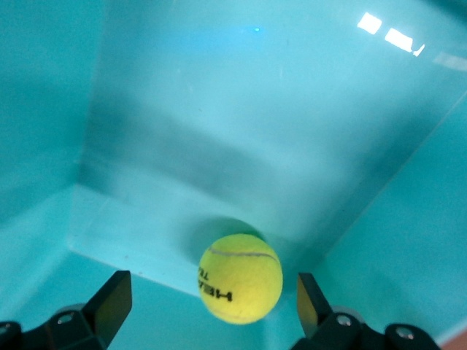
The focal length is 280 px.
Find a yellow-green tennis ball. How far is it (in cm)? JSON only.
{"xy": [241, 270], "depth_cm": 18.7}
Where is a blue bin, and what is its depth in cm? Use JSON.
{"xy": [168, 127], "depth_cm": 19.0}
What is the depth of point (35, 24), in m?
0.12
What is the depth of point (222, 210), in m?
0.22
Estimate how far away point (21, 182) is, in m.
0.17
